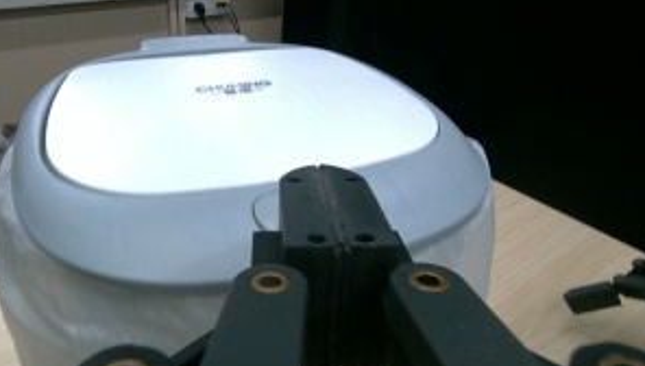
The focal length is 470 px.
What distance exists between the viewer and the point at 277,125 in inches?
7.91

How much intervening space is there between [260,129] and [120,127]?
0.059 metres

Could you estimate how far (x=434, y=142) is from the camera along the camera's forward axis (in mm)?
203

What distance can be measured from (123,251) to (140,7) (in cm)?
157.6

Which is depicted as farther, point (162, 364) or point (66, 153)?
point (66, 153)

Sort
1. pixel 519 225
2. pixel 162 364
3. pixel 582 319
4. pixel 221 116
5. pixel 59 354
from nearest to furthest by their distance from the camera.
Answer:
pixel 162 364 < pixel 59 354 < pixel 221 116 < pixel 582 319 < pixel 519 225

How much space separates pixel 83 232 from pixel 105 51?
154.9cm

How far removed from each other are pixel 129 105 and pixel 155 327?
113 mm

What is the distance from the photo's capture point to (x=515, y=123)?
111.0 centimetres

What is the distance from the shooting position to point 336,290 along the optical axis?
3.28 inches

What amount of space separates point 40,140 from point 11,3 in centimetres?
137.5

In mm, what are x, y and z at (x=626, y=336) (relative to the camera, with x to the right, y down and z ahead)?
(282, 143, 469)

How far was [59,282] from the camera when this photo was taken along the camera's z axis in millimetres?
148

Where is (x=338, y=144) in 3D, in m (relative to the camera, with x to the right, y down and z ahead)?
(0.006, -0.016, 0.192)

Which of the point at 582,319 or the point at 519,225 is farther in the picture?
the point at 519,225

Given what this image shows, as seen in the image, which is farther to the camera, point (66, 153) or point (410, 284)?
point (66, 153)

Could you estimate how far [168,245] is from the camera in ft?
0.469

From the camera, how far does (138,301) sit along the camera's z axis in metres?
0.137

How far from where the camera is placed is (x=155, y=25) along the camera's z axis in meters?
1.563

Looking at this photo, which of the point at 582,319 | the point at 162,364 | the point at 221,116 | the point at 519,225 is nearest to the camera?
the point at 162,364

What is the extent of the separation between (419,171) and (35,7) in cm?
149.0

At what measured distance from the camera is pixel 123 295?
5.47 inches

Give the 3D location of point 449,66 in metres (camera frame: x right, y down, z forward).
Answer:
(0.317, -0.294, 1.211)
